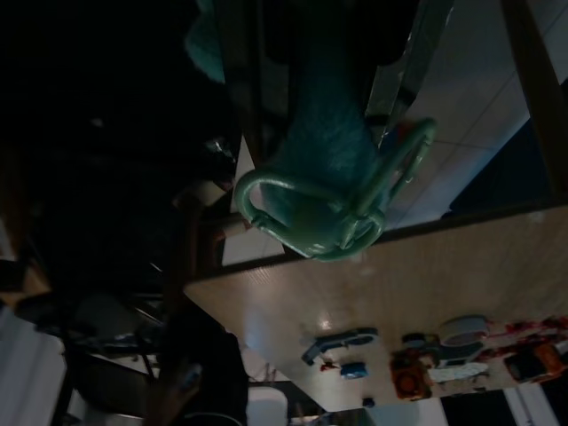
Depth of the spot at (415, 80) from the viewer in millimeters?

61

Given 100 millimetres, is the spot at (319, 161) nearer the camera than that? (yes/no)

Yes.

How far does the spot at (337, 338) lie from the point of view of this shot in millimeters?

674

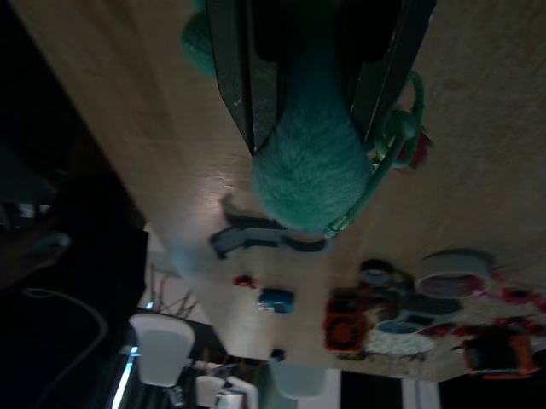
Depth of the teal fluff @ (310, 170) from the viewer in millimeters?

74

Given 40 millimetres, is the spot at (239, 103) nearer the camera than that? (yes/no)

No.

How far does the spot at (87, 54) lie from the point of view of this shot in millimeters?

224

